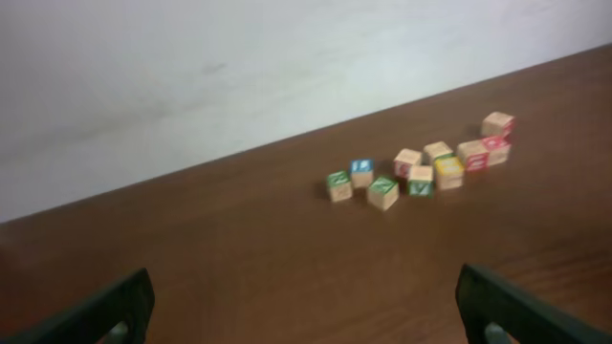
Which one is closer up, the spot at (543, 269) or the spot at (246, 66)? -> The spot at (543, 269)
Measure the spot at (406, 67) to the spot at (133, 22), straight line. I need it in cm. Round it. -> 46 centimetres
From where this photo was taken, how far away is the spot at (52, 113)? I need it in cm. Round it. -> 49 centimetres
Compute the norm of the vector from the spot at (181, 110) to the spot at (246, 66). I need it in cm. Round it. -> 14 centimetres
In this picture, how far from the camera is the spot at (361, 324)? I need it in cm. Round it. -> 32 centimetres
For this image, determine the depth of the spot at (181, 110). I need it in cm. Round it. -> 54 centimetres
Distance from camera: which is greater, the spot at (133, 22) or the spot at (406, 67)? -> The spot at (406, 67)
